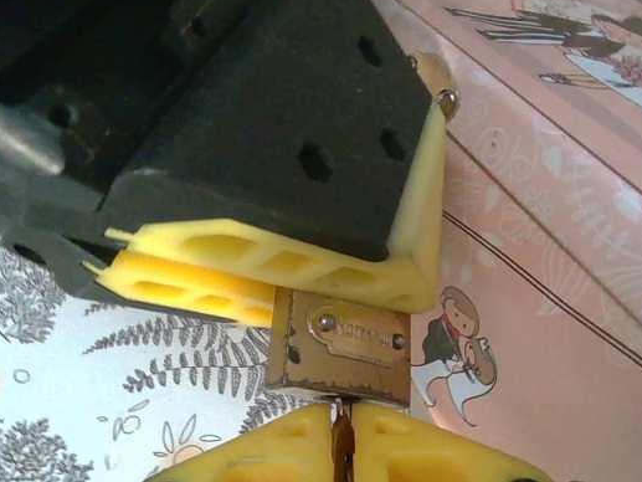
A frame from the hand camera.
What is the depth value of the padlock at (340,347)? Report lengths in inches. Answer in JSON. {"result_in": 3.5}
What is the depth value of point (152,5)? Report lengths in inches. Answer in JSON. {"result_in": 2.6}
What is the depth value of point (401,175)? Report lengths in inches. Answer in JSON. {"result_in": 3.0}
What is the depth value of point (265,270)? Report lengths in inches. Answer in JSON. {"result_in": 3.0}
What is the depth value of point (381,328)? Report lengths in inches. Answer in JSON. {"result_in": 3.7}
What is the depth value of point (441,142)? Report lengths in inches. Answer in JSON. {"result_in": 3.4}
